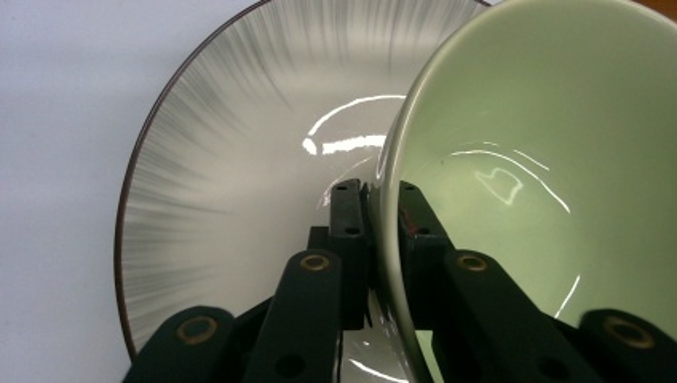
What depth does the camera see the pale plate near x=232, y=168 at?
A: 12 cm
B: 7 cm
C: 20 cm
A: 12 cm
Can you tell me whether the spot at x=412, y=281 or the spot at x=48, y=29 is closer to the camera?
A: the spot at x=412, y=281
B: the spot at x=48, y=29
A: the spot at x=412, y=281
What's the range from the camera to the spot at x=479, y=311?
A: 6 cm
B: 12 cm
A: 6 cm
How much farther than the spot at x=591, y=334 is the spot at x=225, y=213 from the camera?
A: 6 cm
B: 3 cm
A: 6 cm
